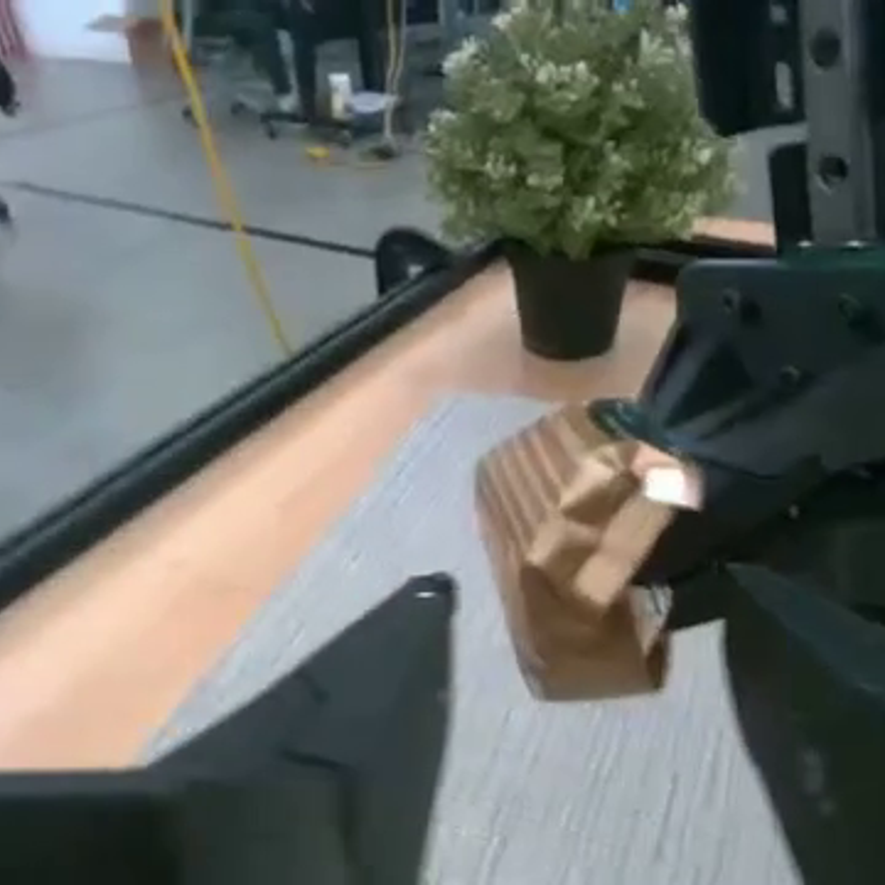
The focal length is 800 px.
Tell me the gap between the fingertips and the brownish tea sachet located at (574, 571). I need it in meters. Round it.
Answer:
0.01 m
